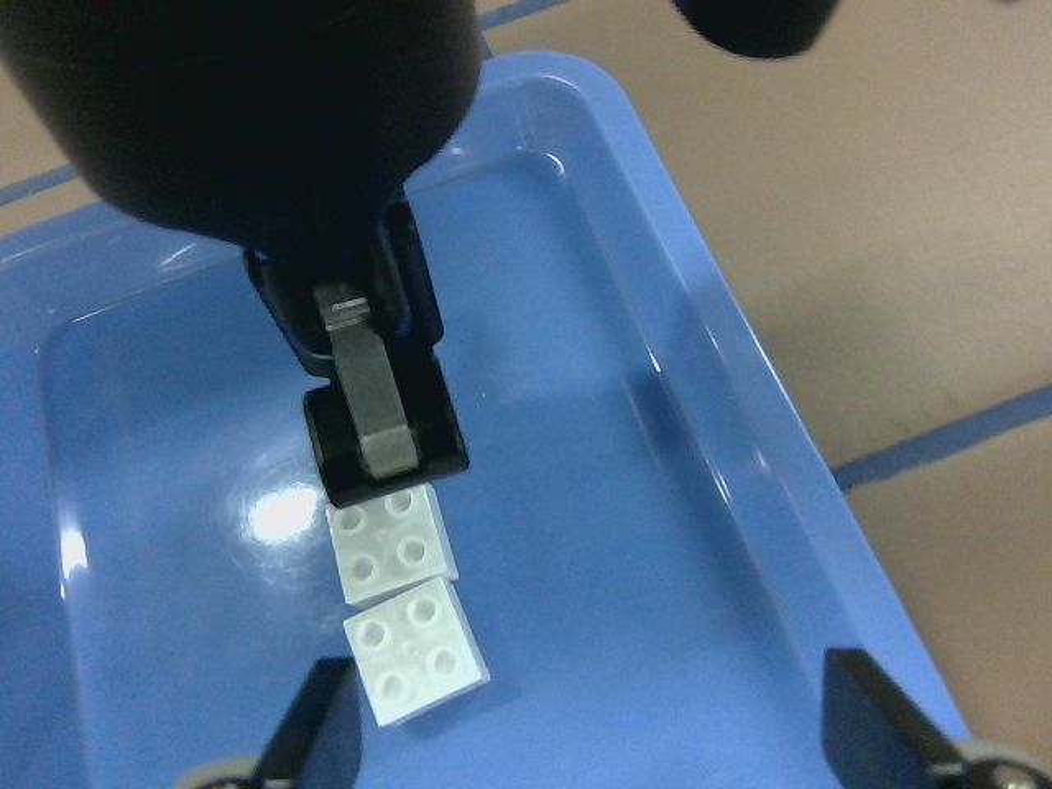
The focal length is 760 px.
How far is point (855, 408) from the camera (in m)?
0.257
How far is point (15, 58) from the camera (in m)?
0.091
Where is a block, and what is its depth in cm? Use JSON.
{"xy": [415, 648], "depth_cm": 22.1}
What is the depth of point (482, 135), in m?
0.299
